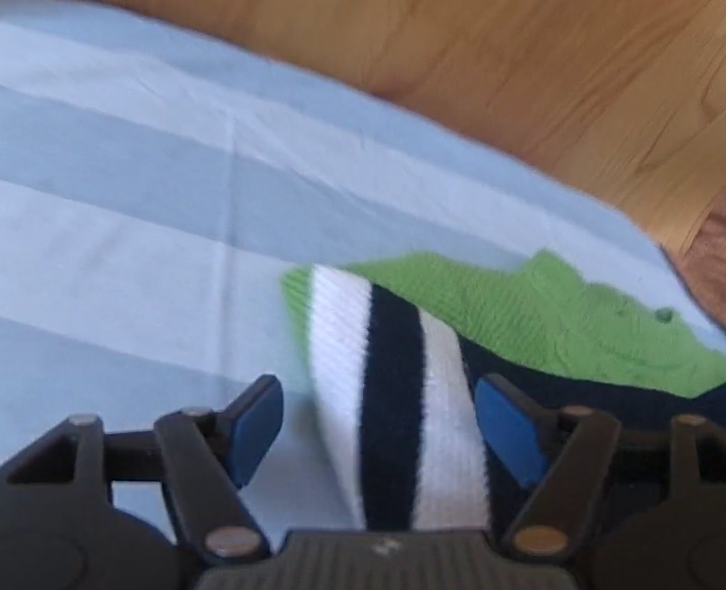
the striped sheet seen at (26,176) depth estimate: 17.6 cm
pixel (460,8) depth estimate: 29.0 cm
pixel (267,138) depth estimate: 26.0 cm
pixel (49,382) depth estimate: 14.2 cm
